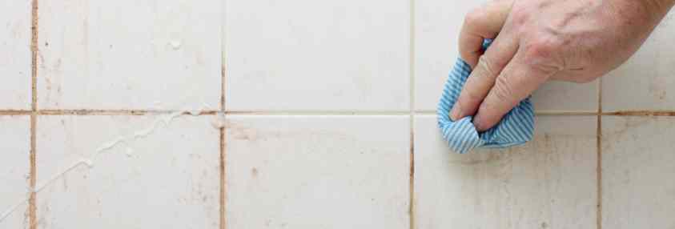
> the blue striped cloth located at column 465, row 127, width
Around 7.7cm.
> If I'm looking through this camera, how far away is the blue striped cloth located at column 465, row 127?
Around 43.2cm.
